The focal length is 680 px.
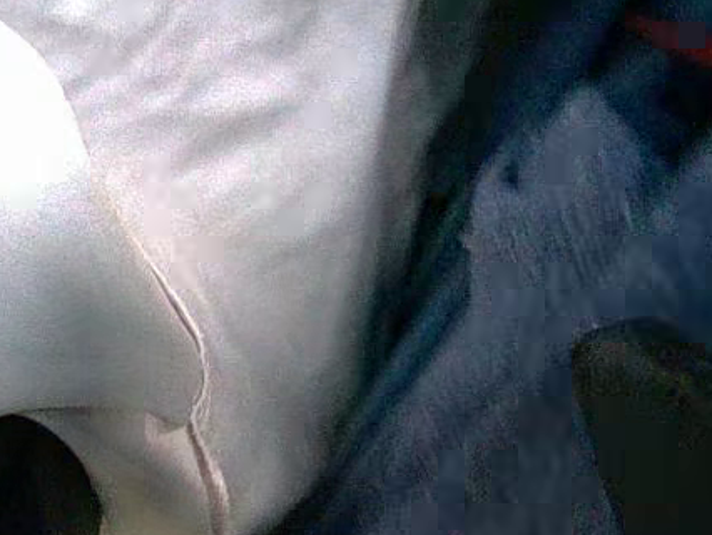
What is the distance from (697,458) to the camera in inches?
2.93

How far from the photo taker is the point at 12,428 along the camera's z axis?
7.0 centimetres

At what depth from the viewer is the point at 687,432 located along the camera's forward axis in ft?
0.251

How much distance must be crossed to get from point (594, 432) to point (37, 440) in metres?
0.075

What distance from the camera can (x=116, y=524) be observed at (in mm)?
99

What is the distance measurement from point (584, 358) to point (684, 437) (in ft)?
0.082

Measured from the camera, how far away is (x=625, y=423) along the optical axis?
0.089m

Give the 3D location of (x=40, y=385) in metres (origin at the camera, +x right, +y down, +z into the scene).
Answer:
(-0.034, 0.013, 0.070)

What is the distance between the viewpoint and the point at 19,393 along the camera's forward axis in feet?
0.226

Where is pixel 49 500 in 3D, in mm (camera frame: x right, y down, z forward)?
(-34, 26, 72)

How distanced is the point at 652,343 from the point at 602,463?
0.024 meters

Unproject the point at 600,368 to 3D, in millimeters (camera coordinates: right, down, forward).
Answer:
(32, 13, 90)

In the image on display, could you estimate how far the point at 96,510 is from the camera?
8.4 cm

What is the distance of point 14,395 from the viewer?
0.224ft

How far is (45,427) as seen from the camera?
7.6 centimetres
